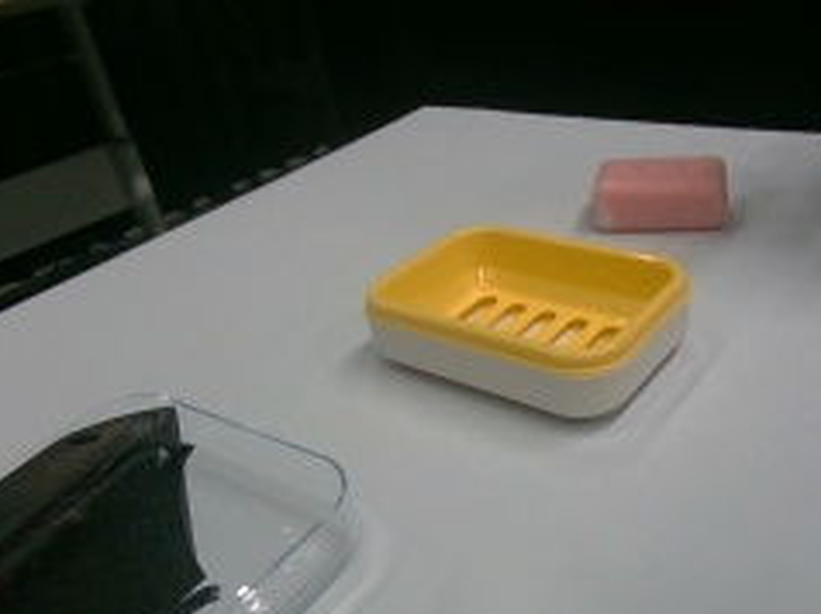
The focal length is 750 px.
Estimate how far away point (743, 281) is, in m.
0.386
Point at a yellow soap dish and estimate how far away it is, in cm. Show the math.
Location: (539, 319)
Edges: (373, 288), (674, 348)
Size in pixels = sqrt((674 - 373)^2 + (348 - 288)^2) = 307 px
True size ≈ 13.8 cm
Depth = focal length * true size / size in pixels = 750 * 13.8 / 307 = 33.7 cm
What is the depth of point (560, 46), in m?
0.980
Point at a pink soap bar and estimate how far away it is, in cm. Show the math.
Location: (657, 194)
Edges: (595, 193), (726, 193)
Size in pixels = 726 - 595 = 131 px
True size ≈ 7.4 cm
Depth = focal length * true size / size in pixels = 750 * 7.4 / 131 = 42.4 cm
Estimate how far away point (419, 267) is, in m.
0.365
